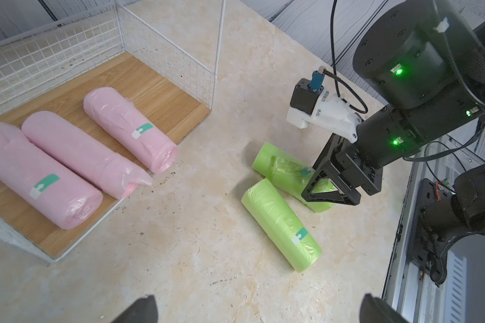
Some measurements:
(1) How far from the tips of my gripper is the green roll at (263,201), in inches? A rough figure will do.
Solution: Around 9 in.
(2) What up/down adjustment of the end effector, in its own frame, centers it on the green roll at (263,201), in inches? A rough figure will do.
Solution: Down 3 in.
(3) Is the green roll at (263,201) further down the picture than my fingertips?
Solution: No.
